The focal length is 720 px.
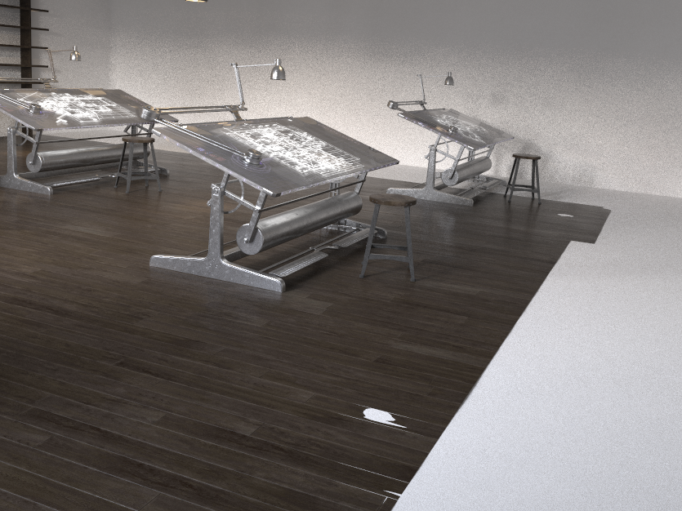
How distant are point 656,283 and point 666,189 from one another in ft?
15.3

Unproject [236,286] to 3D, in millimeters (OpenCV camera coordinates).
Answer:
(-634, 183, 4439)

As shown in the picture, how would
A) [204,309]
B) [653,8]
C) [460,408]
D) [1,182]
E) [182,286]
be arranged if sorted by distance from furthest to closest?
[653,8]
[1,182]
[182,286]
[204,309]
[460,408]

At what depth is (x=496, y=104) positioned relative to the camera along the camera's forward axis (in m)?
9.83

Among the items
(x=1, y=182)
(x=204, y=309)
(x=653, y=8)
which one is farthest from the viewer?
(x=653, y=8)

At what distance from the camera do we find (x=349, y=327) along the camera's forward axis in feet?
12.7

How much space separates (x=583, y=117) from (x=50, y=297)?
748 cm

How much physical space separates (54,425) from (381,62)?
8570 millimetres

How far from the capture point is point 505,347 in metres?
3.72

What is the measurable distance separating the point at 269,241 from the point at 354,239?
1.08 m

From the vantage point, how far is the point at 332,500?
2.36 metres

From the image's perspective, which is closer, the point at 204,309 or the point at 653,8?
the point at 204,309

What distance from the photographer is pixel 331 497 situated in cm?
237

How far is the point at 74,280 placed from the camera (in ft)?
14.3

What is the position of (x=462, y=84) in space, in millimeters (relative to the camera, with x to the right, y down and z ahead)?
(1709, -2401, 9972)

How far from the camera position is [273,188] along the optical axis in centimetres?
413

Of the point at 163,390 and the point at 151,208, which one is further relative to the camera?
the point at 151,208

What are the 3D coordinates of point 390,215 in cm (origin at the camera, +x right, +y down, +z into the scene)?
(46, -38, 681)

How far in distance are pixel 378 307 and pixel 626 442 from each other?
5.56 feet

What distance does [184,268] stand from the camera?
15.2ft

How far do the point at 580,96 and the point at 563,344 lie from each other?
6.42 m

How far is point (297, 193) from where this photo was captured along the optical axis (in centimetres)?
769

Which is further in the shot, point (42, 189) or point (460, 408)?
point (42, 189)
